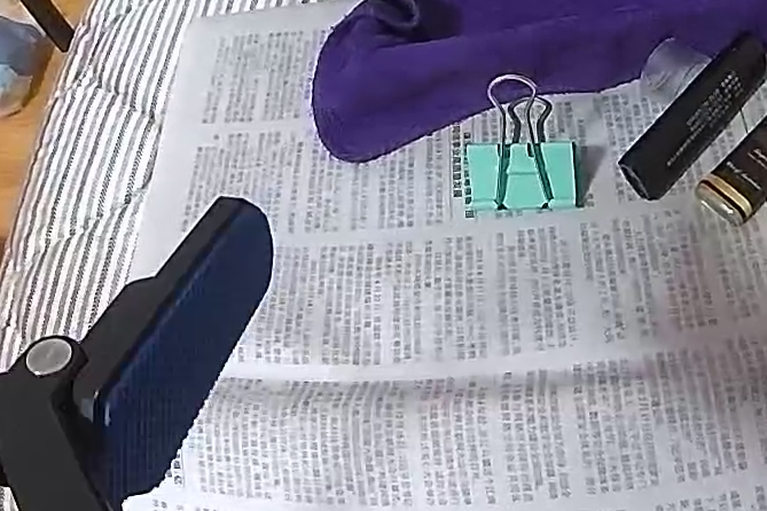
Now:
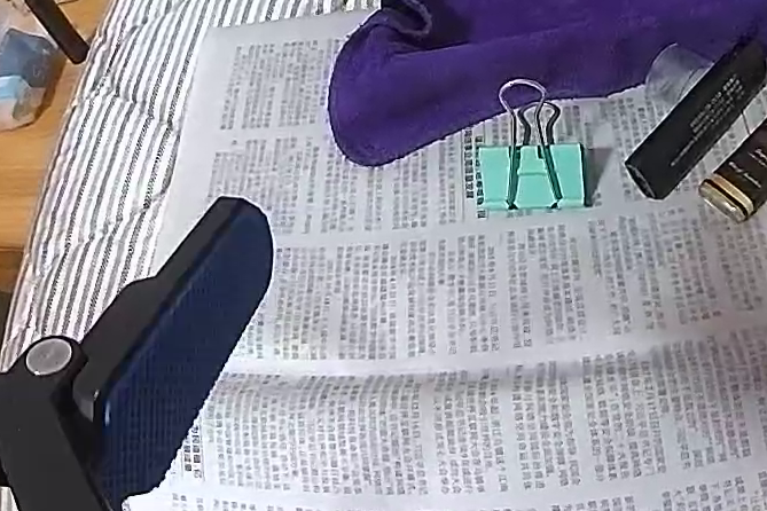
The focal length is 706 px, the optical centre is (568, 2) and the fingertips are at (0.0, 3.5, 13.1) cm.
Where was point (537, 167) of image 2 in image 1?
[528, 166]
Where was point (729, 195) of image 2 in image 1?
[727, 196]
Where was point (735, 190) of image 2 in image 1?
[733, 191]
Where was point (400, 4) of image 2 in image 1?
out of view
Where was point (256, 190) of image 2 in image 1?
[238, 187]
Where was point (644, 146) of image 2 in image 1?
[639, 144]
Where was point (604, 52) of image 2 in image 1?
[598, 46]
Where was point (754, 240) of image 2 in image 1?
[753, 244]
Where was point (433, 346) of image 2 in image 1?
[419, 352]
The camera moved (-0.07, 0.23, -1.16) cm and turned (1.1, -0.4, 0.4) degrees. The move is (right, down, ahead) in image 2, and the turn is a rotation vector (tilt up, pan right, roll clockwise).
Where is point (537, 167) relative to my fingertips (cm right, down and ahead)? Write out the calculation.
Same point in image 1: (528, 166)
Lens distortion: small
With the camera's turn undone = (528, 166) rotated by (-1.1, 0.4, -0.4) degrees = (534, 181)
Parallax in y = 181 − 167 = 14 px
Pixels from centre = 181 − 2 = 179 px
Depth = (focal length × move down − pixels from centre × move ahead) ÷ parallax = (706 × 0.23 − 179 × (-1.16)) ÷ 14 = (162.38 − (-207.64)) ÷ 14 = 370.02 ÷ 14 = 26.4 cm
Right of the camera = (x − centre x) × depth ÷ focal length = (537 − 568) × 26.4 ÷ 706 = -1.2 cm
Down from the camera = (y − centre y) × depth ÷ focal length = (167 − 2) × 26.4 ÷ 706 = 6.2 cm
Offset = (right, down, depth) − fingertips = (-1.2, 6.2, 26.4) − (0.0, 3.5, 13.1) = (-1.2, 2.7, 13.3) cm
Would the fingertips close on that exact spot? no
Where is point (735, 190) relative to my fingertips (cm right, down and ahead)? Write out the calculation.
Same point in image 1: (733, 191)
Lens distortion: small
With the camera's turn undone = (733, 191) rotated by (-1.1, 0.4, -0.4) degrees = (740, 205)
Parallax in y = 205 − 190 = 15 px
Pixels from centre = 205 − 2 = 203 px
Depth = (focal length × move down − pixels from centre × move ahead) ÷ parallax = (706 × 0.23 − 203 × (-1.16)) ÷ 15 = (162.38 − (-235.48)) ÷ 15 = 397.86 ÷ 15 = 26.5 cm
Right of the camera ≈ 6.6 cm
Down from the camera ≈ 7.4 cm
Offset = (right, down, depth) − fingertips = (6.6, 7.4, 26.5) − (0.0, 3.5, 13.1) = (6.6, 3.9, 13.4) cm
Would the fingertips close on that exact spot? no
